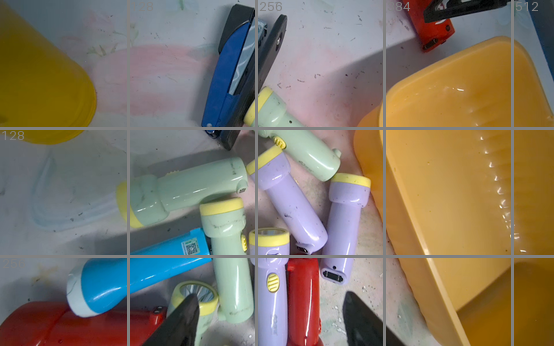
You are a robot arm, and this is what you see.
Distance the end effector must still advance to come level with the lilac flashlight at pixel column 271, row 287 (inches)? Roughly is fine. For the fingertips to be even with the lilac flashlight at pixel column 271, row 287, the arm must advance 3 inches.
